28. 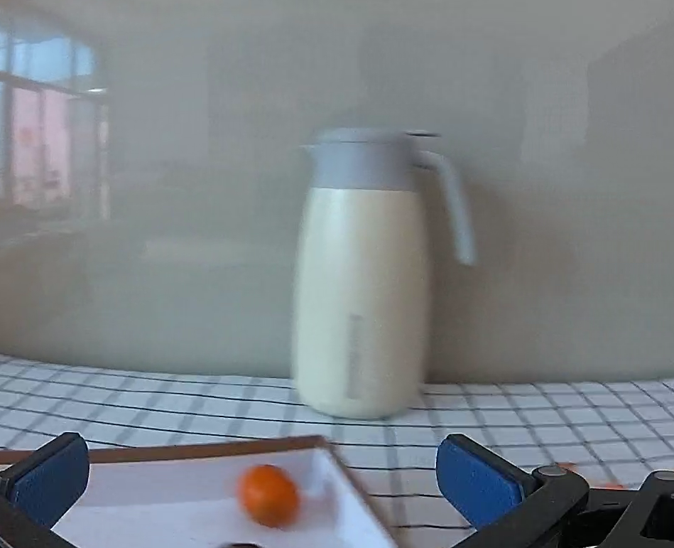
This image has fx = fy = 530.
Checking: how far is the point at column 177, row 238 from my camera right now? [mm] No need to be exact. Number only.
596

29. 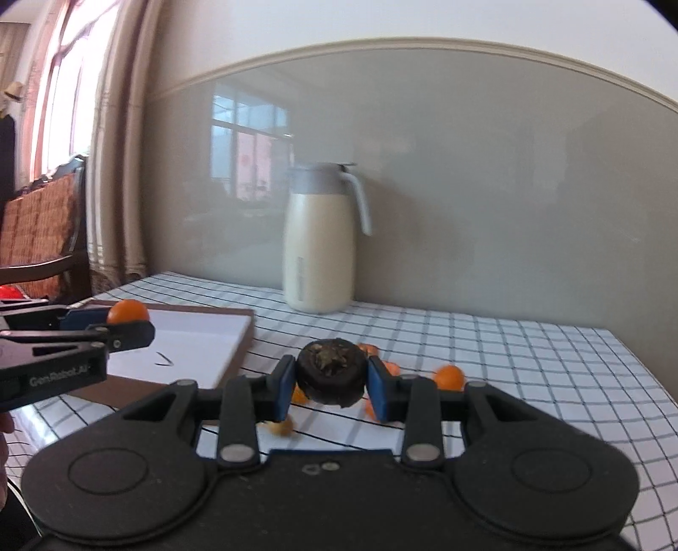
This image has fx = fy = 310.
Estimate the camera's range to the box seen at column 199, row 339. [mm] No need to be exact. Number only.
453

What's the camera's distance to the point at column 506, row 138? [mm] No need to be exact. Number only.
488

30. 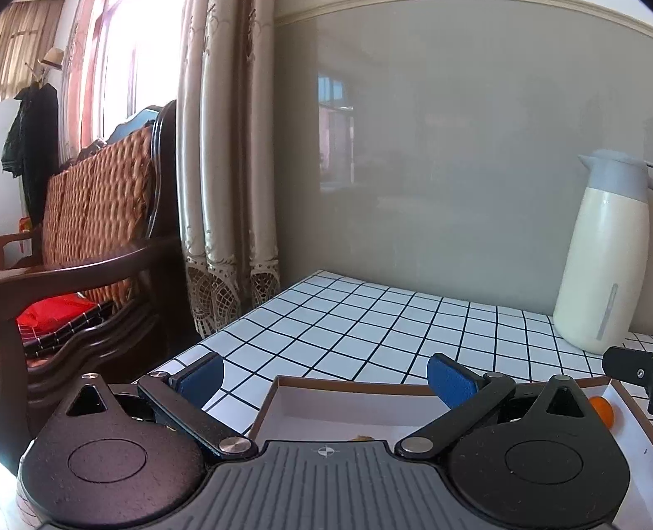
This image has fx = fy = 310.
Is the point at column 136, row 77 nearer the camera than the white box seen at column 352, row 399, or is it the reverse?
white box seen at column 352, row 399

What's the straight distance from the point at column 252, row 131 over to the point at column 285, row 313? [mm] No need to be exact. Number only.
330

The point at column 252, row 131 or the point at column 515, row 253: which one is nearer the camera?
point at column 515, row 253

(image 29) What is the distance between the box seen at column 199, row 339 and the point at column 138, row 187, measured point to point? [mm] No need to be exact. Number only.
604

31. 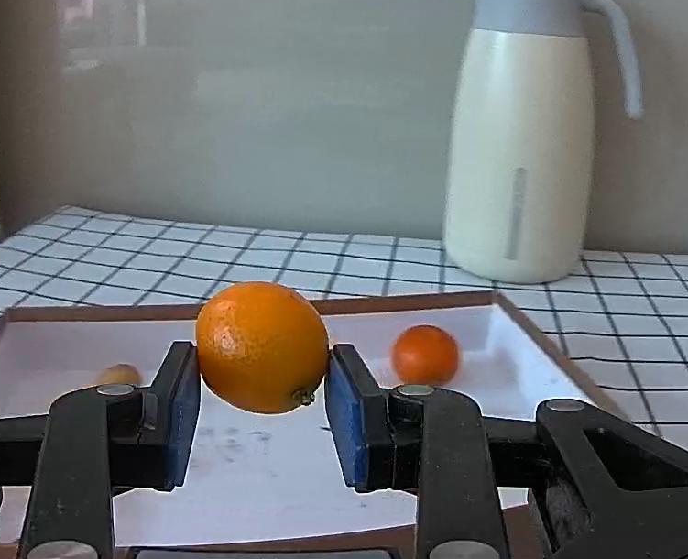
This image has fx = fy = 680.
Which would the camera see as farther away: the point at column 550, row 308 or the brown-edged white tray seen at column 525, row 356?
point at column 550, row 308

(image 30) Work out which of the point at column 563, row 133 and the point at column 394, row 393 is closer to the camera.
point at column 394, row 393

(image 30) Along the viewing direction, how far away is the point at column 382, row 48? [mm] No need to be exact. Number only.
448

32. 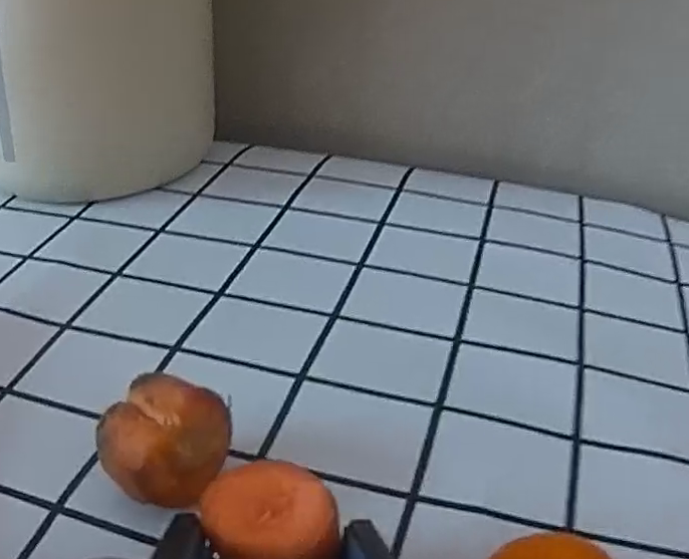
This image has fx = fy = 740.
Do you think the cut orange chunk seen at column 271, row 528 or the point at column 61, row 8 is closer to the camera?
cut orange chunk seen at column 271, row 528

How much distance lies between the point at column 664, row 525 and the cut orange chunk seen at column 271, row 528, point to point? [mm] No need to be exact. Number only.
132

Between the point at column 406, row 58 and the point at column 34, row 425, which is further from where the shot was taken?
point at column 406, row 58

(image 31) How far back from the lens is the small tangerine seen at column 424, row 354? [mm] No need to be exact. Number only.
418

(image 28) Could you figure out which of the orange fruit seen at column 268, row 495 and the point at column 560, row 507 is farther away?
orange fruit seen at column 268, row 495

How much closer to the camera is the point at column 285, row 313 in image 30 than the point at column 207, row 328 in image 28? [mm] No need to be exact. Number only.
170

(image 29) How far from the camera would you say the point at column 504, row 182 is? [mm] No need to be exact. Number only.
512

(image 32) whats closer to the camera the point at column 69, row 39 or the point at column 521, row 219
point at column 69, row 39

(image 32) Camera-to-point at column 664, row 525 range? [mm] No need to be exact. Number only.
201

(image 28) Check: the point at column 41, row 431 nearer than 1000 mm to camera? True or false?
True

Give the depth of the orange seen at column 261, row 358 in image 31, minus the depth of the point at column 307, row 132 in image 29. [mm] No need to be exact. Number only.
-473

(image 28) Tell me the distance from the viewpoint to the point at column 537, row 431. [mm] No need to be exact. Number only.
479

